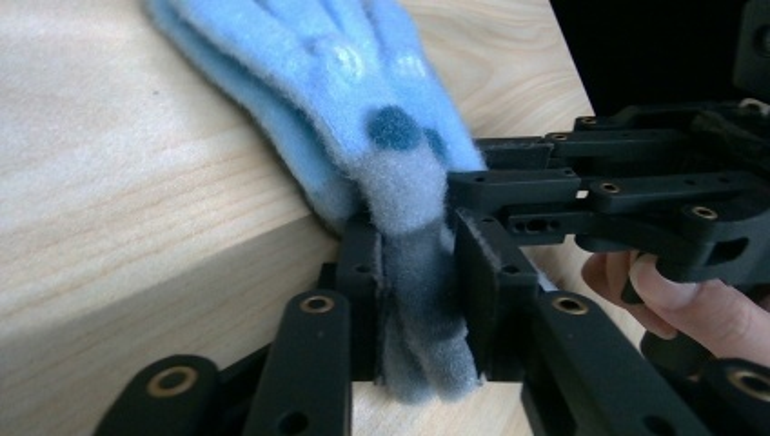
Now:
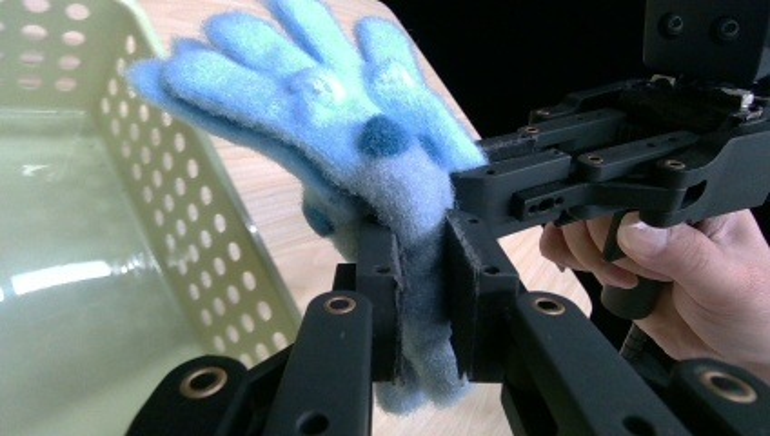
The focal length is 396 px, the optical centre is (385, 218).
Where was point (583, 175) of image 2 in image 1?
moved
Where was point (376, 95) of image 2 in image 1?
moved
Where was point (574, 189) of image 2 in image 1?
moved
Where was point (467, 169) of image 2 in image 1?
moved
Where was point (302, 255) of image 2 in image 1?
out of view
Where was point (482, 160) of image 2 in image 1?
moved
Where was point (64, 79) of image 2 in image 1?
out of view
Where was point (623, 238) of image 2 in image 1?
moved
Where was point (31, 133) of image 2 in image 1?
out of view
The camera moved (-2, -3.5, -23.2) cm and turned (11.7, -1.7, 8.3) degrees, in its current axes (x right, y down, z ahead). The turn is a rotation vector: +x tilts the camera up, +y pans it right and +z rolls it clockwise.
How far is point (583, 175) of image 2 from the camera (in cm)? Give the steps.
In image 1: it moved, so can't triangulate
Depth by eye ~ 12.8 cm
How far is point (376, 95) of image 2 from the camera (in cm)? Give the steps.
In image 1: it moved, so can't triangulate
Depth by eye ~ 9.7 cm
